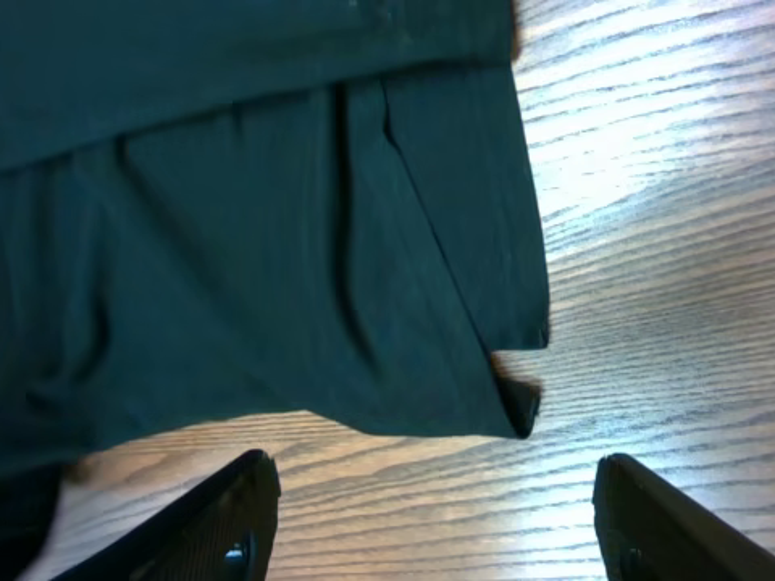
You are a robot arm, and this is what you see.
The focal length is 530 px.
Operator: Is the cloth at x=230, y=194 leftward or rightward of the gripper?
Robot: Should be left.
Operator: would 0.1 m of forward travel leave the gripper short of the cloth
Answer yes or no.
Robot: Yes.
